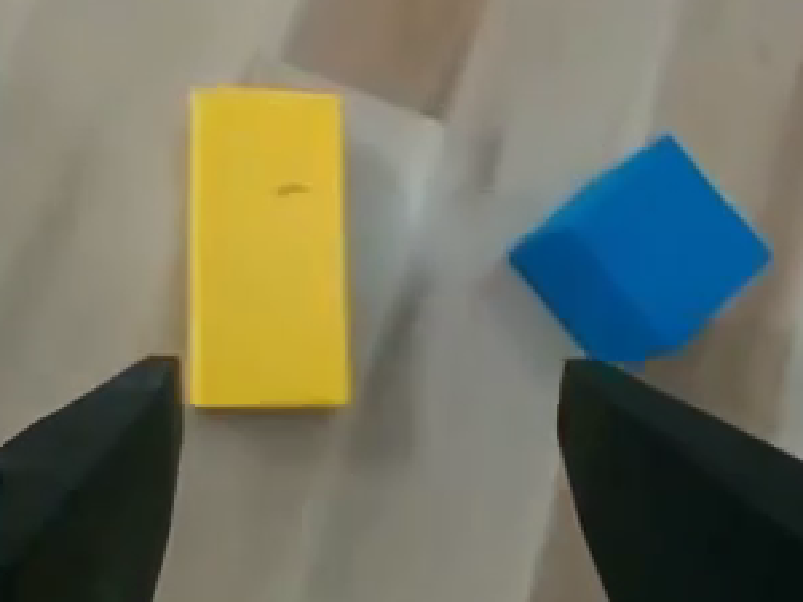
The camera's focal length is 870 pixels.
Question: Calculate the distance from the blue cube located at (643, 244) to the yellow bar located at (269, 250). No need to be exact.
Answer: About 7 cm.

Question: Let me know whether the blue cube located at (643, 244) exceeds 5 cm in width. Yes or no?
Answer: No.

Question: What's the depth of the yellow bar located at (269, 250) in this frame? No need to be exact.
Answer: About 16 cm.

